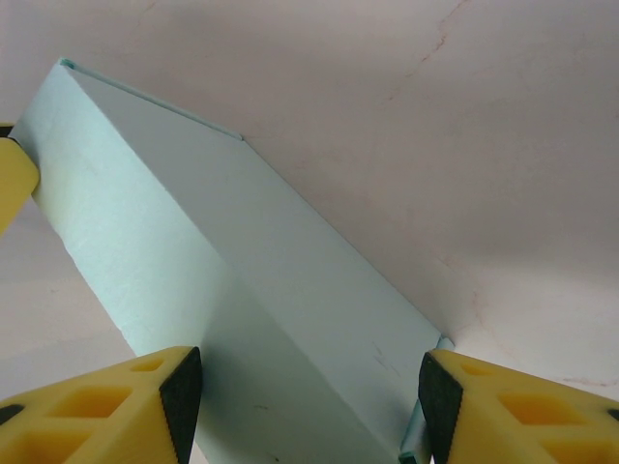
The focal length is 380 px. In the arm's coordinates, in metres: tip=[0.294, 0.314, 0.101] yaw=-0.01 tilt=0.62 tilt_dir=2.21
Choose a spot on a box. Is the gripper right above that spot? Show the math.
Box: pixel (243, 272)
Going straight down, the gripper lands at: (313, 367)
Error right in the picture ≈ -0.016 m
Error up in the picture ≈ 0.024 m
Picture right, in the arm's axes = (cos(yaw), sin(yaw)) = (cos(-0.01), sin(-0.01)) = (1.000, -0.010)
Picture up, in the arm's axes = (-sin(yaw), cos(yaw)) = (0.010, 1.000)
Move = error right × picture right + error up × picture up = -0.016 × (1.000, -0.010) + 0.024 × (0.010, 1.000) = (-0.016, 0.024) m
Goal = tip + move = (0.294, 0.314) + (-0.016, 0.024) = (0.278, 0.338) m
Length of the move = √((-0.016)² + 0.024²) = 0.029 m
Lined up (within 0.02 m)? 0.029 ≥ 0.02, so no
